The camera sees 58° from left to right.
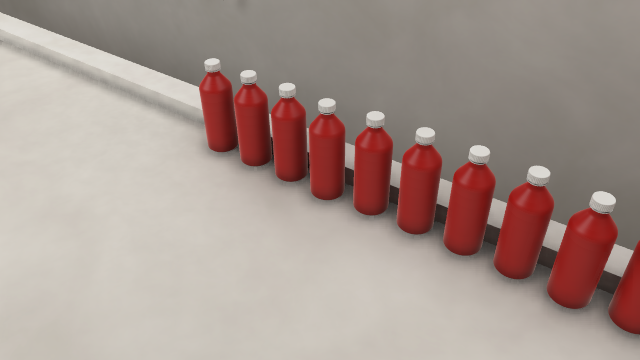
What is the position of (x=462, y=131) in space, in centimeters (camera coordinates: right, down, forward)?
(45.7, -15.5, 184.0)

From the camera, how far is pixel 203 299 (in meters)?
1.012

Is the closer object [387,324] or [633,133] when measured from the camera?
[387,324]

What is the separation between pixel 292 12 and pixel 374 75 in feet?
1.207

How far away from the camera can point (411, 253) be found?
1.095 meters

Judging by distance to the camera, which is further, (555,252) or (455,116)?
(455,116)

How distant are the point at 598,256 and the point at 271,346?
1.767 feet

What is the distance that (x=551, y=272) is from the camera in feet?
3.265

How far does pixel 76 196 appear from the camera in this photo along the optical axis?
4.075ft

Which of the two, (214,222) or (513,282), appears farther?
(214,222)

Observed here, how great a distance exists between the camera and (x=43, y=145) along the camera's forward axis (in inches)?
55.05

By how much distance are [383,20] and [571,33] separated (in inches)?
22.12

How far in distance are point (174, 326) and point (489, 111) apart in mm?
1180

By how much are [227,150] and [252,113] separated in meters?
0.169

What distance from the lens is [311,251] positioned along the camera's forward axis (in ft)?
3.617

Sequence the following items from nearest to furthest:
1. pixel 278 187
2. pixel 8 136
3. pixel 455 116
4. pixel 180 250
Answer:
1. pixel 180 250
2. pixel 278 187
3. pixel 8 136
4. pixel 455 116

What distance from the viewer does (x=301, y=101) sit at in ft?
7.209

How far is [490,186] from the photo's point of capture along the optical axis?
99.1 cm

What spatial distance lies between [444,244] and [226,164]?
0.532m

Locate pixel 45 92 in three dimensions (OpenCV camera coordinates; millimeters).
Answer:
(-767, -245, 1606)

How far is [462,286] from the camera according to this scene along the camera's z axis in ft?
3.375

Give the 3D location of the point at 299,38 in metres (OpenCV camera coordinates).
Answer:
(-0.073, -0.502, 2.039)

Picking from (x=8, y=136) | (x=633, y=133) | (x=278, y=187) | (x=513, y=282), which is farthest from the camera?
(x=633, y=133)
